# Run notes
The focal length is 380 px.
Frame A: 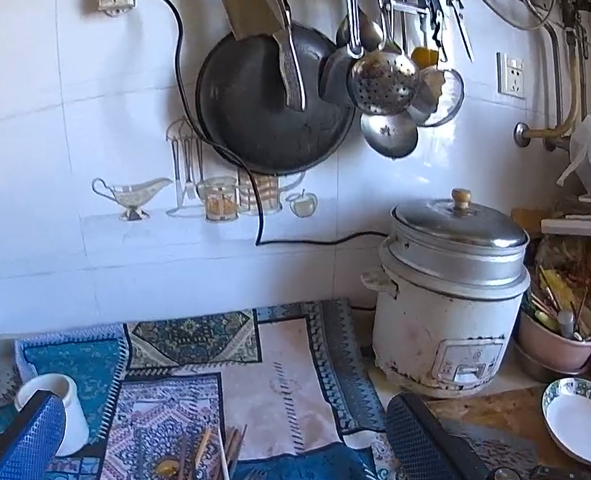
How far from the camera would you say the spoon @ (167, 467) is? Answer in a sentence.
From the lens, the spoon @ (167, 467) is about 0.408 metres away.
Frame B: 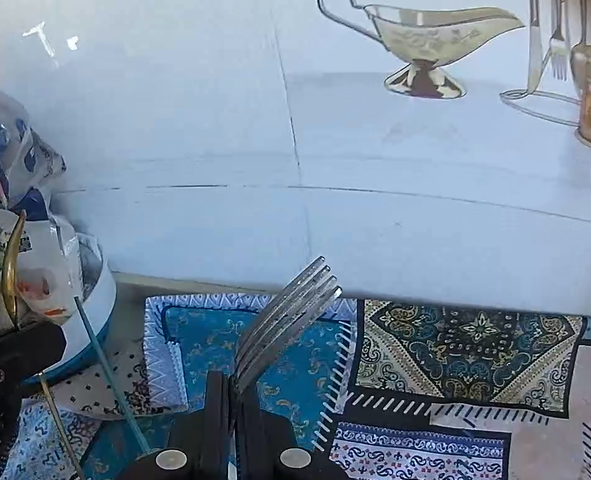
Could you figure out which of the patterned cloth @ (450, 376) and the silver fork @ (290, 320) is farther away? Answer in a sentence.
Of the patterned cloth @ (450, 376) and the silver fork @ (290, 320), the camera is farther from the patterned cloth.
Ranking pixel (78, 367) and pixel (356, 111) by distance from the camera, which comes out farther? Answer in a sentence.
Between pixel (78, 367) and pixel (356, 111), the one lying at greater depth is pixel (78, 367).
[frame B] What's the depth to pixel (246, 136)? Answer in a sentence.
Along the camera's viewing axis, pixel (246, 136) is 0.297 metres out.
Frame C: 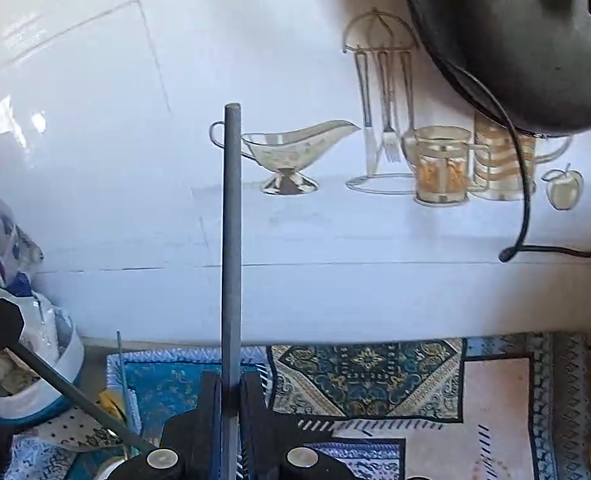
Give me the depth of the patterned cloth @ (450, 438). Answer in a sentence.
From the lens, the patterned cloth @ (450, 438) is about 0.372 metres away.
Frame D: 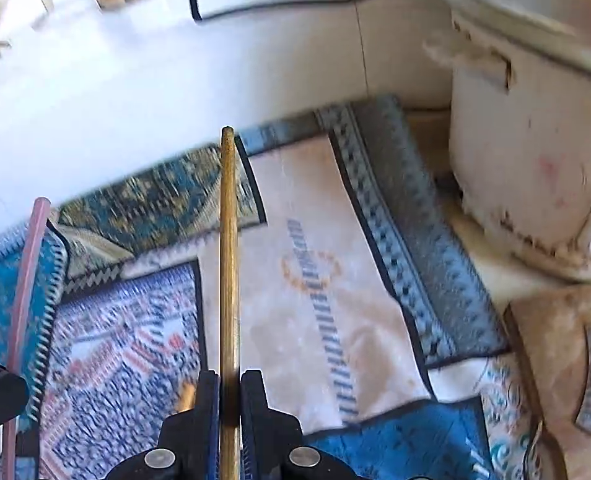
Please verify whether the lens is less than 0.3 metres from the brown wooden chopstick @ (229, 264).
Yes.
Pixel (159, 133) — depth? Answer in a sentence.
The depth at pixel (159, 133) is 0.369 metres.
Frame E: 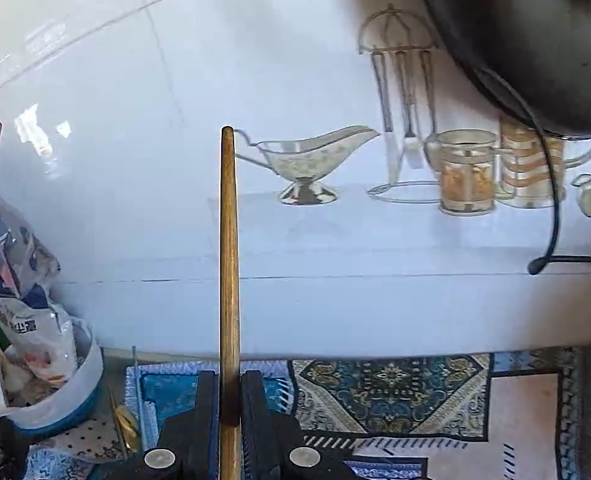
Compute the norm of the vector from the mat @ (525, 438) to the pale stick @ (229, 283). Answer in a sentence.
The distance of the mat @ (525, 438) from the pale stick @ (229, 283) is about 0.416 metres.
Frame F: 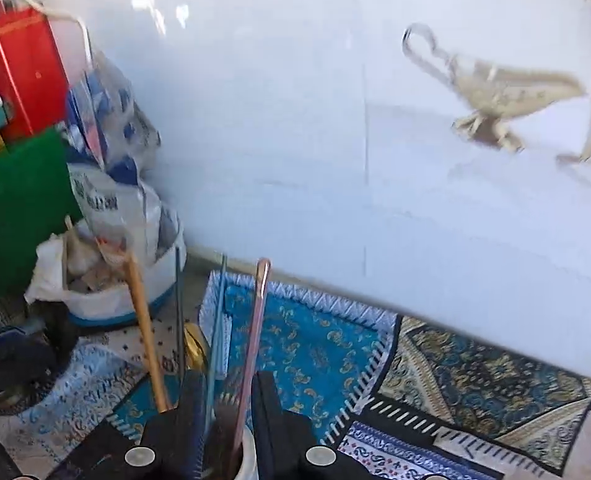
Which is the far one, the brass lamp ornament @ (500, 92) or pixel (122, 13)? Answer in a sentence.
Of the brass lamp ornament @ (500, 92) and pixel (122, 13), the more distant from the viewpoint is pixel (122, 13).
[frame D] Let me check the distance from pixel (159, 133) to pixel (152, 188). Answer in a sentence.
The straight-line distance between pixel (159, 133) and pixel (152, 188) is 0.062 metres.
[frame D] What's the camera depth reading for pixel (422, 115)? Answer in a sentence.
Pixel (422, 115) has a depth from the camera of 0.397 metres.
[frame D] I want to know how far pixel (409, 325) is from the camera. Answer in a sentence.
The depth of pixel (409, 325) is 0.288 metres.
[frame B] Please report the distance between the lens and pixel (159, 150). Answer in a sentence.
The depth of pixel (159, 150) is 0.324 metres.
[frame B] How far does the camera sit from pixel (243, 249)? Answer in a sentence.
Pixel (243, 249) sits 0.376 metres from the camera.
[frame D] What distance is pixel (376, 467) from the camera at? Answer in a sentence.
Seen from the camera, pixel (376, 467) lies at a depth of 0.220 metres.
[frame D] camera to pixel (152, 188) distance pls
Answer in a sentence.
Pixel (152, 188) appears at a camera distance of 0.392 metres.
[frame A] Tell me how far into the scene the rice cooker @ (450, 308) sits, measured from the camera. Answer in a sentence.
Seen from the camera, the rice cooker @ (450, 308) lies at a depth of 0.487 metres.
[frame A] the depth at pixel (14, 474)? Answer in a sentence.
Along the camera's viewing axis, pixel (14, 474) is 0.061 metres out.
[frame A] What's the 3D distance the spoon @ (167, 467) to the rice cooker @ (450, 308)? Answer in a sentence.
The rice cooker @ (450, 308) lies at a distance from the spoon @ (167, 467) of about 0.433 metres.
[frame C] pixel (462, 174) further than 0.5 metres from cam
No.
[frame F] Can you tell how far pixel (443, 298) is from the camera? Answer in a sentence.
Along the camera's viewing axis, pixel (443, 298) is 0.355 metres out.
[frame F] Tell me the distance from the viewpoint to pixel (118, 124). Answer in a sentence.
The estimated depth of pixel (118, 124) from the camera is 0.327 metres.
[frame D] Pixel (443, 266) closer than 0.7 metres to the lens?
Yes.
